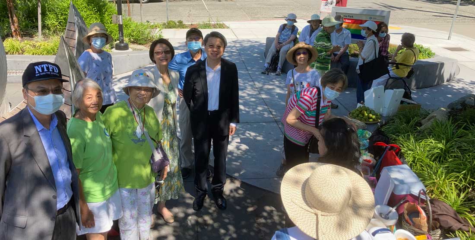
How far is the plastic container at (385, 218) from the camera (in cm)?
291.6
